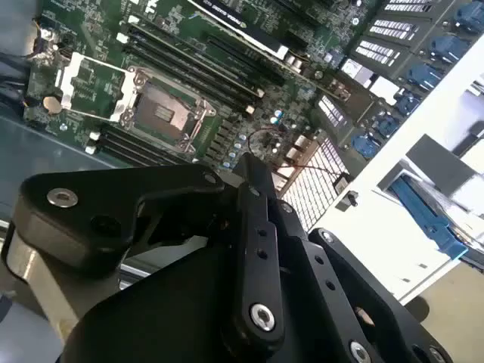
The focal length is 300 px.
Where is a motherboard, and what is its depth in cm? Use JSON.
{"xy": [140, 82], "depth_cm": 31.8}
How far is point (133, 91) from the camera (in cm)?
32.1
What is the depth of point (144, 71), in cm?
31.4
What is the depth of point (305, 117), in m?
0.341
